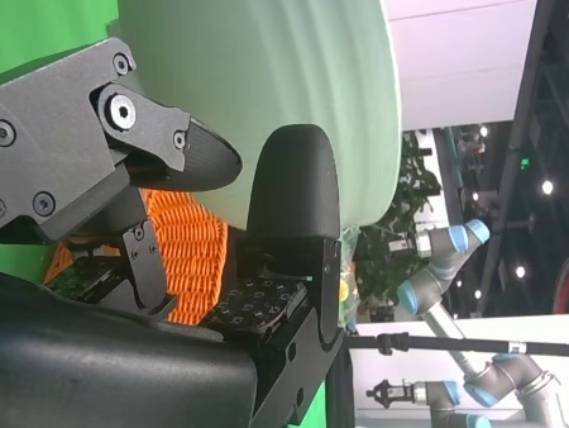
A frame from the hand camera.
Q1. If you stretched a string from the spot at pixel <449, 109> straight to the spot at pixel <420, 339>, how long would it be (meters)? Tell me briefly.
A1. 2.3 m

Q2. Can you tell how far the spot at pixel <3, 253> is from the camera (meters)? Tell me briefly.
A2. Maybe 0.3 m.

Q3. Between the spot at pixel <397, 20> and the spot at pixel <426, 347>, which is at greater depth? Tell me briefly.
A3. The spot at pixel <397, 20> is more distant.

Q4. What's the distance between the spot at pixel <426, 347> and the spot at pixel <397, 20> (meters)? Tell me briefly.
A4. About 2.0 m.

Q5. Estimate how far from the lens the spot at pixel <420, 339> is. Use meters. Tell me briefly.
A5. I'd say 0.9 m.

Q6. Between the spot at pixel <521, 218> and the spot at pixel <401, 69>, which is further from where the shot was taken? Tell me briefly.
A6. The farther one is the spot at pixel <521, 218>.

